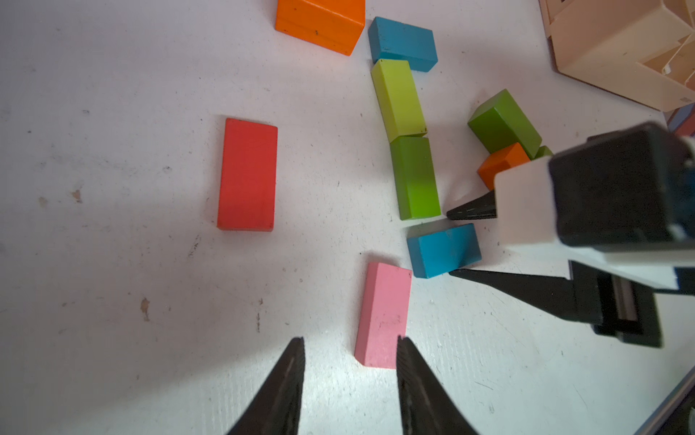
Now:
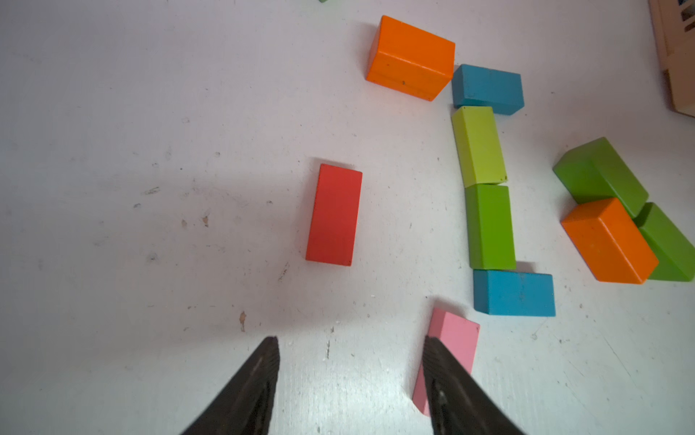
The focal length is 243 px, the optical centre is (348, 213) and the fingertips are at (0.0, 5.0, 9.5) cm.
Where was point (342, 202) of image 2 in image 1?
[256, 161]
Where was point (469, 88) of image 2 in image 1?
[385, 41]
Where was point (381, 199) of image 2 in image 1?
[304, 158]
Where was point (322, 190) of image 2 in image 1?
[230, 149]
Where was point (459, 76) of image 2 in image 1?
[374, 28]
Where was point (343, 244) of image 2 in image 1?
[262, 208]
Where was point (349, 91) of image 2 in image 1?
[257, 41]
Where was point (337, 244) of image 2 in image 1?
[255, 208]
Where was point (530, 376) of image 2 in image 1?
[461, 312]
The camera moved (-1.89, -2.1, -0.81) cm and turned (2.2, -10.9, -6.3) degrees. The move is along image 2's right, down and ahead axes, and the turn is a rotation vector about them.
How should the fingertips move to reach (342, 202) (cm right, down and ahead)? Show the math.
In image 1: (256, 161)
Lens distortion: small
Corrected for the turn = (256, 161) rotated by (-2.2, 10.9, 6.3) degrees = (312, 166)
Shift in y = 166 - 202 = -36 px
Pixels from centre = 166 - 213 = -47 px
Depth = (focal length * move down - pixels from centre * move ahead) / shift = (243 * (-2.1) - (-47) * (-0.81)) / (-36) = (-510.3 - 38.07) / (-36) = -548.37 / (-36) = 15.2 cm
Right of the camera = (x - centre x) * depth / focal length = (342 - 348) * 15.2 / 243 = -0.4 cm
Down from the camera = (y - centre y) * depth / focal length = (202 - 213) * 15.2 / 243 = -0.7 cm
From the fingertips = (right, down, depth) - fingertips = (-0.4, -0.7, 15.2) - (0.0, 5.0, 9.5) = (-0.4, -5.7, 5.7) cm
Between the fingers? no
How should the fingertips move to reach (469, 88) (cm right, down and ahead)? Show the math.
In image 1: (385, 41)
Lens distortion: small, but non-square pixels can throw off triangulation
Depth: about 19.9 cm
Right of the camera: about 9.9 cm
Down from the camera: about -9.6 cm
From the fingertips = (right, down, depth) - fingertips = (9.9, -9.6, 19.9) - (0.0, 5.0, 9.5) = (9.9, -14.6, 10.4) cm
Between the fingers? no
